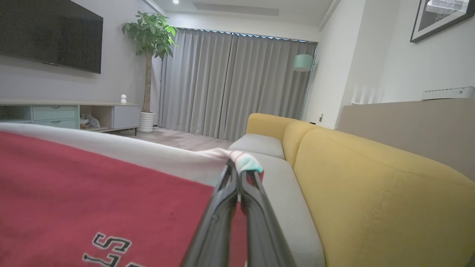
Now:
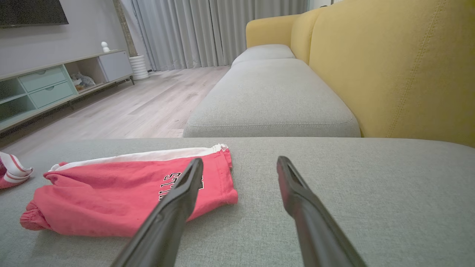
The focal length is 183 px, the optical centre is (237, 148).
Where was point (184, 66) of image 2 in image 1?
[188, 131]
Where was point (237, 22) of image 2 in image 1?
[243, 108]
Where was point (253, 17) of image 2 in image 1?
[256, 108]
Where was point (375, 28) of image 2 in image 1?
[342, 178]
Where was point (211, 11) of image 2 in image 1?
[224, 96]
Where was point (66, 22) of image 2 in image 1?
[98, 72]
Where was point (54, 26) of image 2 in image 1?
[86, 72]
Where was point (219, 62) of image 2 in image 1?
[219, 135]
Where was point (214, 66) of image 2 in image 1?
[214, 138]
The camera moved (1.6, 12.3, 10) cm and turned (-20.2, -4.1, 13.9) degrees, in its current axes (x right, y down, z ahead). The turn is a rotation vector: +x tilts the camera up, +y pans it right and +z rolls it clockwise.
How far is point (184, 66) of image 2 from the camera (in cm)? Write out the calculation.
In image 1: (188, 131)
Lens distortion: small
With the camera's turn undone = (188, 131) rotated by (20.2, 4.1, -13.9) degrees = (187, 75)
Parallax in y = 75 − 66 = 9 px, too small to triangulate
Depth ≈ 363.5 cm
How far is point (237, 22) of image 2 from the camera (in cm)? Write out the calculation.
In image 1: (243, 108)
Lens distortion: small
With the camera's turn undone = (243, 108) rotated by (20.2, 4.1, -13.9) degrees = (238, 30)
Parallax in y = 30 − 22 = 8 px, too small to triangulate
Depth ≈ 311.2 cm
